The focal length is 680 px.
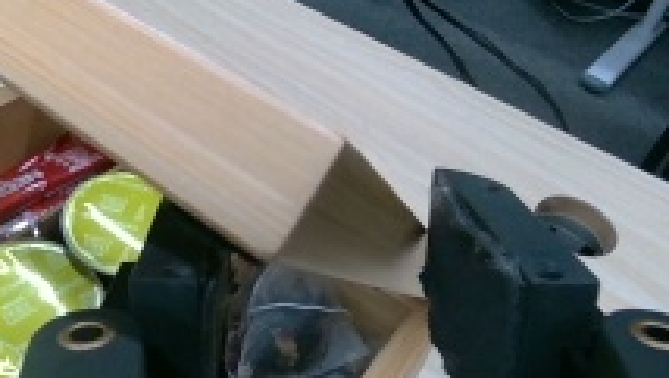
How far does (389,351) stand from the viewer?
0.251 metres

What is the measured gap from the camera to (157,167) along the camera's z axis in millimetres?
71

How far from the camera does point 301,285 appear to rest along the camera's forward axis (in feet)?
0.848

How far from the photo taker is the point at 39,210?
292 mm

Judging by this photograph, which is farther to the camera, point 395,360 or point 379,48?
point 379,48

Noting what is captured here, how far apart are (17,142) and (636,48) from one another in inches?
70.36

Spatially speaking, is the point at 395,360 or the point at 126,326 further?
the point at 395,360

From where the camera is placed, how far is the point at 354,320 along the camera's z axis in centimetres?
28.5

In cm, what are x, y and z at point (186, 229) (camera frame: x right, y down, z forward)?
(-1.8, 0.5, 8.0)

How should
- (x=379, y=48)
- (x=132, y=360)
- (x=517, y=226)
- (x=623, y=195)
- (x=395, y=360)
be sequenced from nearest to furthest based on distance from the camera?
1. (x=132, y=360)
2. (x=517, y=226)
3. (x=395, y=360)
4. (x=623, y=195)
5. (x=379, y=48)

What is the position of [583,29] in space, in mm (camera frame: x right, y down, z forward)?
(671, -435, 1909)

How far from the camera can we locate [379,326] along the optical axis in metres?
0.280

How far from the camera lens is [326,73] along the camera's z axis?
494 millimetres

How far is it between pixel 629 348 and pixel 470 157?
1.294ft

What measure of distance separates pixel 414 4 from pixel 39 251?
67.00 inches

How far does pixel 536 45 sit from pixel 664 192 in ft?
4.665

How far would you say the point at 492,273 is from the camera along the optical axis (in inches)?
3.07

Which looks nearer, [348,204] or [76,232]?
[348,204]

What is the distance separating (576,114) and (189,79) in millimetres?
1653

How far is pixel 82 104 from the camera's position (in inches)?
2.97

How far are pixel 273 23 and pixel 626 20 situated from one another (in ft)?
5.669

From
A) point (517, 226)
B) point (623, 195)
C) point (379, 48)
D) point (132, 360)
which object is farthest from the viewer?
point (379, 48)

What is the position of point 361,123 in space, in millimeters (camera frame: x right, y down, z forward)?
(17, -44, 461)
